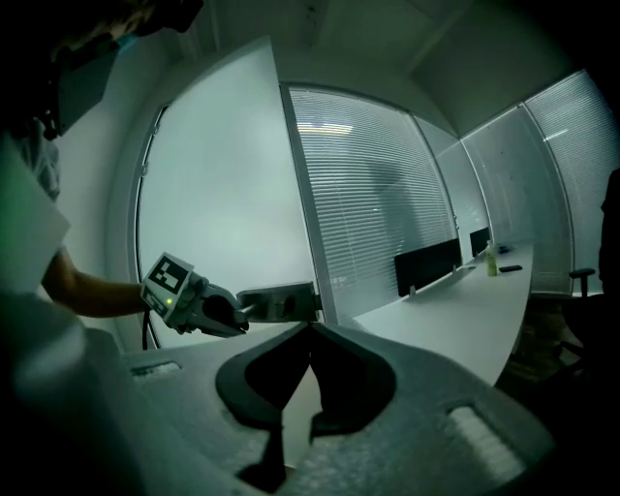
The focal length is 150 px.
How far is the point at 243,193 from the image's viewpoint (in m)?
0.613

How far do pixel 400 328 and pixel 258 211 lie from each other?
772mm

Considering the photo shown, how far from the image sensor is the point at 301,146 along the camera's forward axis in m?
0.684

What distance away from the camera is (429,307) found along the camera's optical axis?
1.776 ft

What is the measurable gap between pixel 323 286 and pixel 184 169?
911 millimetres

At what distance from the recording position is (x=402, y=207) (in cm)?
82.4

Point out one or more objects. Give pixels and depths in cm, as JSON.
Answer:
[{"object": "door", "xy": [213, 195], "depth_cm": 58.0}, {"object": "handle plate", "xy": [280, 300], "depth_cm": 25.3}]

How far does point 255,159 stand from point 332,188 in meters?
0.420

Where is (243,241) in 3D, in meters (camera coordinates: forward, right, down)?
(0.601, -0.299, -0.025)

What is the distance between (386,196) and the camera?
80.1cm

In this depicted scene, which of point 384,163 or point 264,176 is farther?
point 384,163

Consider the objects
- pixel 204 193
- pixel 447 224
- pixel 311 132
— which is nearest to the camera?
pixel 204 193

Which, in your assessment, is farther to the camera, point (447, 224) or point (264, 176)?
point (447, 224)

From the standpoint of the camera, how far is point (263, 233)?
2.048 feet

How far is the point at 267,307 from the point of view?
257 mm

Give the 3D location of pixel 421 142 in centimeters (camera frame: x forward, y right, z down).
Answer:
(97.8, 101.1, -96.3)

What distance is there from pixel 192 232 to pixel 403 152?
4.746 ft

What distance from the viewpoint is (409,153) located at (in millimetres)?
907
